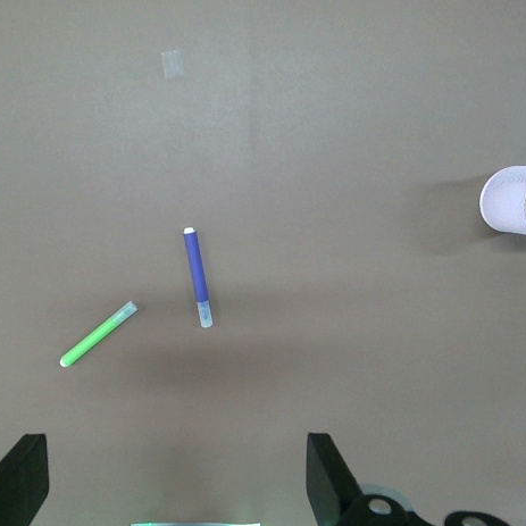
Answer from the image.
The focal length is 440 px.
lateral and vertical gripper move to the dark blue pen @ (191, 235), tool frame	0.009 meters left and 0.080 meters up
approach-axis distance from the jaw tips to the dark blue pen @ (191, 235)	0.404 meters
